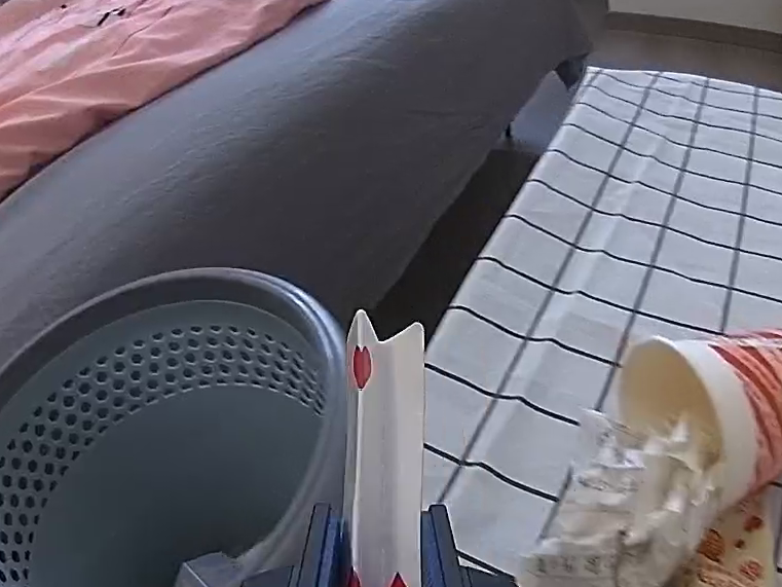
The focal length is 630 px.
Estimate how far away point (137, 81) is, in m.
0.567
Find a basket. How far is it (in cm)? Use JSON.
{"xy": [131, 460], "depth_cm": 44.1}
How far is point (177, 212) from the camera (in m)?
0.482
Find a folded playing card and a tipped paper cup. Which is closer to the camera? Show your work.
Folded playing card: pixel (382, 489), depth ≈ 12.3 cm
Tipped paper cup: pixel (758, 406), depth ≈ 18.6 cm
Compare the depths: 12.3 < 18.6
Answer: folded playing card
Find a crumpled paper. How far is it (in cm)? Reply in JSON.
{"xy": [626, 509], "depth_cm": 20.1}
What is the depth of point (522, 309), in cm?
32.0
